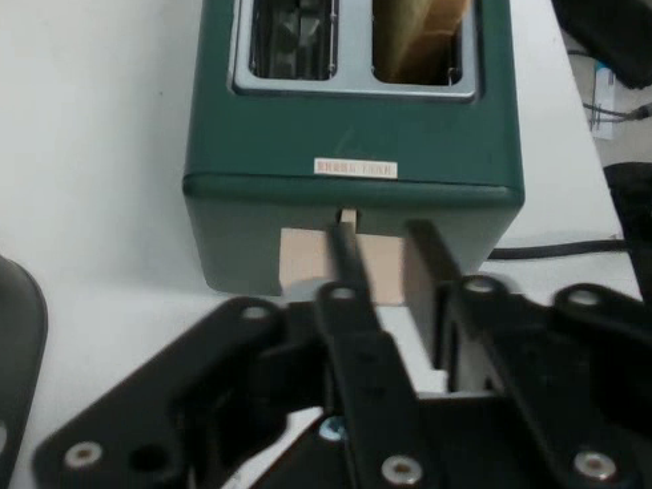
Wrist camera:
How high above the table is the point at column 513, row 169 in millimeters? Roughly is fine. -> It's 150 mm up.
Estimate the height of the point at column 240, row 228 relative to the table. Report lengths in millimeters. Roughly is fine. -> It's 114 mm up.
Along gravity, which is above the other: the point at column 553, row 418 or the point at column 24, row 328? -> The point at column 553, row 418 is higher.
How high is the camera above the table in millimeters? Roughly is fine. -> The camera is at 419 mm.
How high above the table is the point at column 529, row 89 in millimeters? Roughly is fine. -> It's 0 mm up.
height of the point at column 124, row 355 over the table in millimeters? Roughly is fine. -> It's 0 mm up.
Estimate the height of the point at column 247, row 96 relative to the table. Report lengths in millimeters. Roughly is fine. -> Its height is 153 mm.
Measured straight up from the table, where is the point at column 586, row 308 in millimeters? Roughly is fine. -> It's 277 mm up.
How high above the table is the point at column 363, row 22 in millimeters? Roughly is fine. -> Its height is 153 mm.
